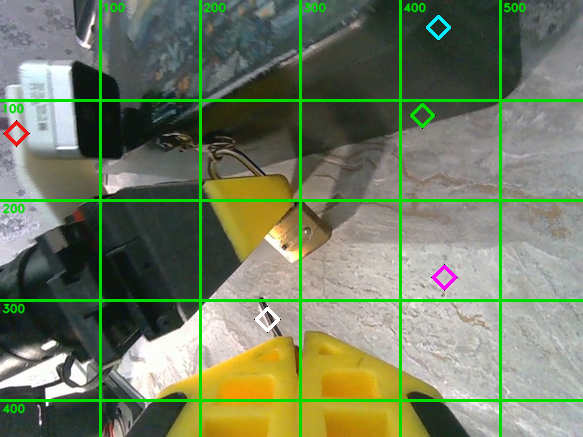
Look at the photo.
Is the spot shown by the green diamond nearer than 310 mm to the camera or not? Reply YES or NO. YES.
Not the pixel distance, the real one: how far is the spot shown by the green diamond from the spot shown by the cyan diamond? About 56 mm.
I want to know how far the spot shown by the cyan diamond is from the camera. It's roughly 89 mm from the lens.
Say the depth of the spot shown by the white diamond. The camera is 222 mm from the spot shown by the white diamond.
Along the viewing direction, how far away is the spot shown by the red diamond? Maybe 151 mm.
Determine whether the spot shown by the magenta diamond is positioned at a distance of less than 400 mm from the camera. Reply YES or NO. YES.
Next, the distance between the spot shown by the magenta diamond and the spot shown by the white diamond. The distance is about 115 mm.
